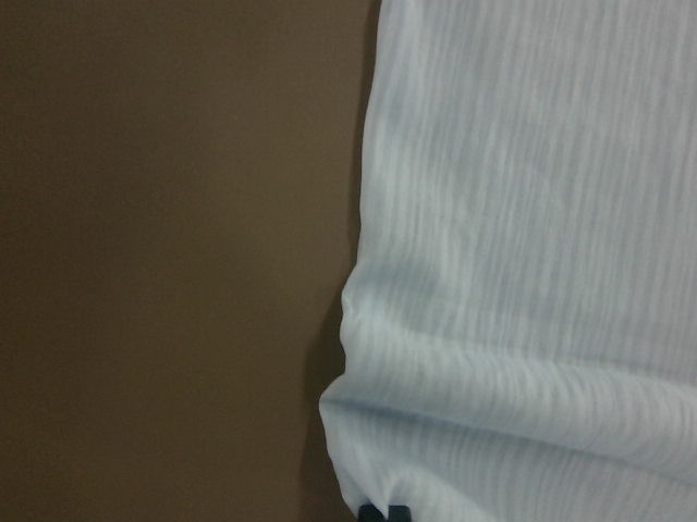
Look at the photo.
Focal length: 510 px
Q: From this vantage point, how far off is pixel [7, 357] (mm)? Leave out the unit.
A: 176
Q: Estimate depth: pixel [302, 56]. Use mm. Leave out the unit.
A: 180
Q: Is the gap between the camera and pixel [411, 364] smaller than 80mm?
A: no
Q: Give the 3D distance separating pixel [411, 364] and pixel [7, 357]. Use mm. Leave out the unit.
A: 140
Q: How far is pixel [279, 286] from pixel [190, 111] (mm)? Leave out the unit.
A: 70
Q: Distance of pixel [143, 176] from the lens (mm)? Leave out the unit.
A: 178
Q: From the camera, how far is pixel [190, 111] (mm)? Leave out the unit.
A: 179
